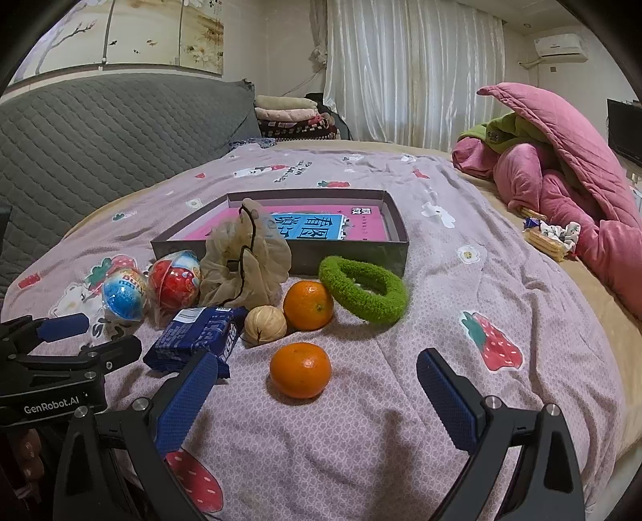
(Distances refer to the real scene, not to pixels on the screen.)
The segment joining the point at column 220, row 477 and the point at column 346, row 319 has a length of 147 mm.
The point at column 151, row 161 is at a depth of 752 mm.
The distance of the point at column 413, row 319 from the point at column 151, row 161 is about 1086 mm.
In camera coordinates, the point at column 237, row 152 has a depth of 964 mm.
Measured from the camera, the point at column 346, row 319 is 194 mm away.
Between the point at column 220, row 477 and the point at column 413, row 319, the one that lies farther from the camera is the point at column 413, row 319.
